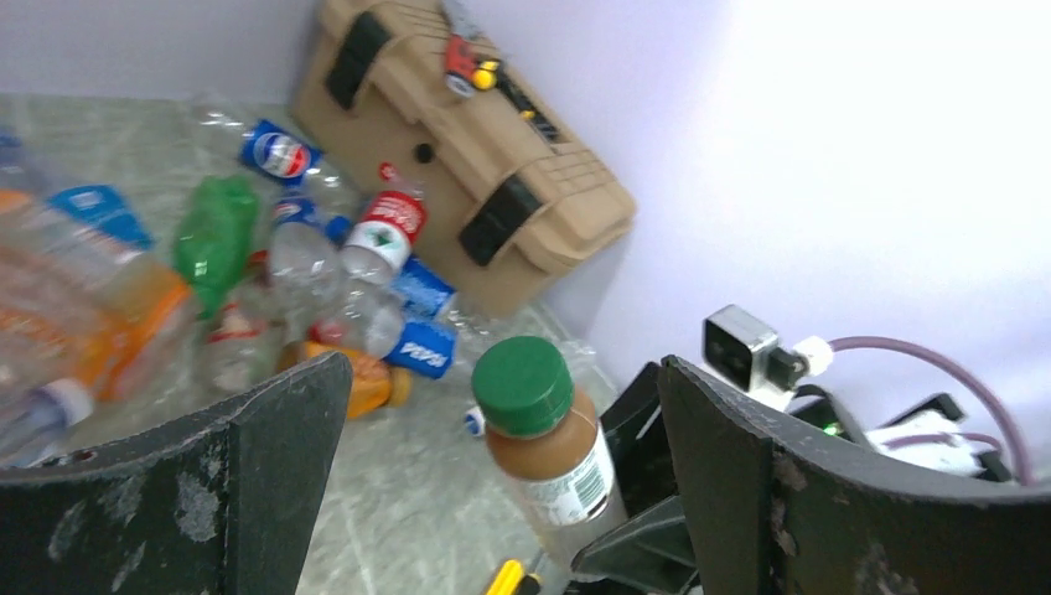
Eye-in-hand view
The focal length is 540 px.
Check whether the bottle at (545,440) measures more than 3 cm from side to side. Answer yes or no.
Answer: Yes.
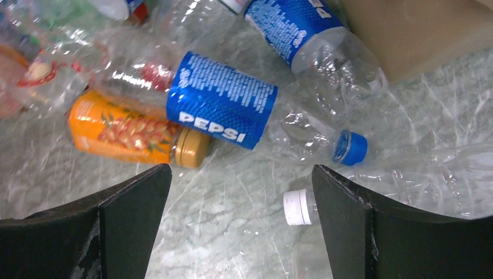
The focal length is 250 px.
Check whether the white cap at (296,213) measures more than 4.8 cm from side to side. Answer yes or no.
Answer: No.
